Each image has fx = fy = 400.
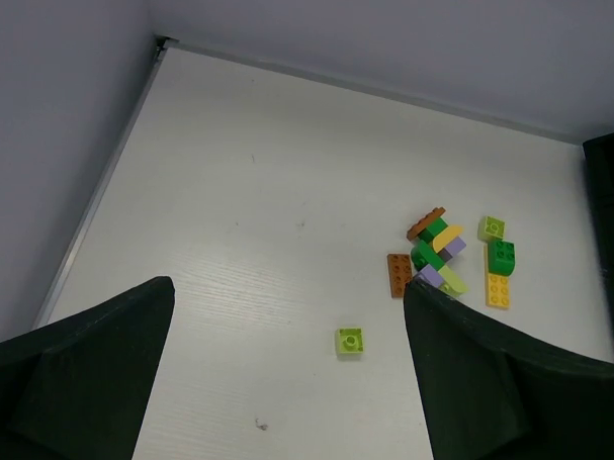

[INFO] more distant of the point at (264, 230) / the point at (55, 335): the point at (264, 230)
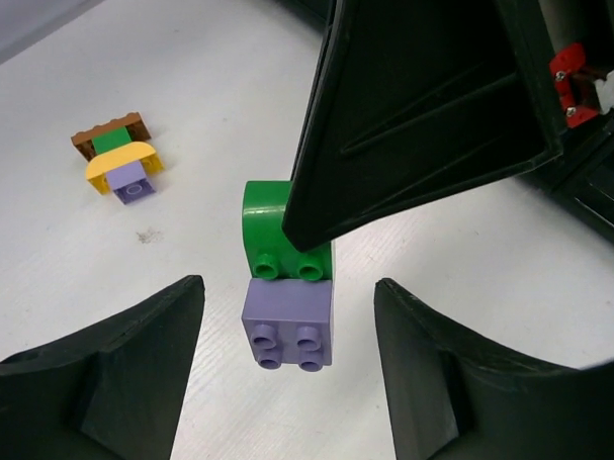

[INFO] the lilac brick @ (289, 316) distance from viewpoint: 13.1 centimetres
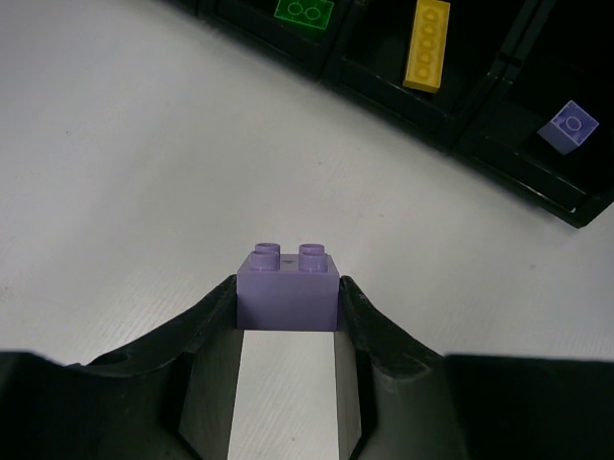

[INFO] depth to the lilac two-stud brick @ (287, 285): 12.0 centimetres
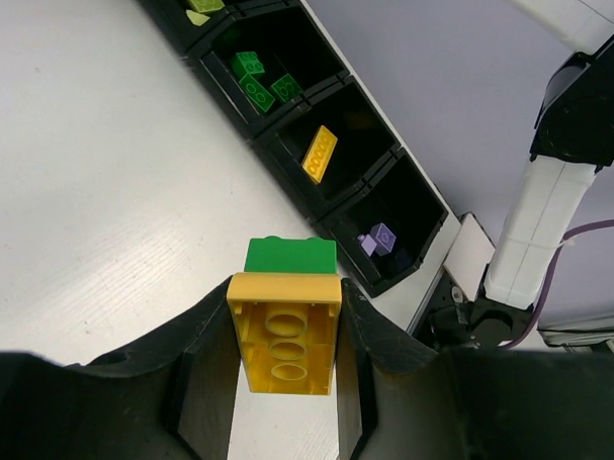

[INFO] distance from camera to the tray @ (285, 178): 46.5 centimetres
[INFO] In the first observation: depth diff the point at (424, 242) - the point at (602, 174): -9.6 centimetres
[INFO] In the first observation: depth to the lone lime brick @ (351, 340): 50.6 centimetres
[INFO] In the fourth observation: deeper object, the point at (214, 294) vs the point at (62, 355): the point at (62, 355)
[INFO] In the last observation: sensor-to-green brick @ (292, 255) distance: 13.4 centimetres
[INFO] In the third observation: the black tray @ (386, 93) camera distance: 31.4 centimetres
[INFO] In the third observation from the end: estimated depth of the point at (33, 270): 33.3 centimetres
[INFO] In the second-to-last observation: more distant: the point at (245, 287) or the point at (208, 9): the point at (208, 9)
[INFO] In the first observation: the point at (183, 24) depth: 67.8 centimetres
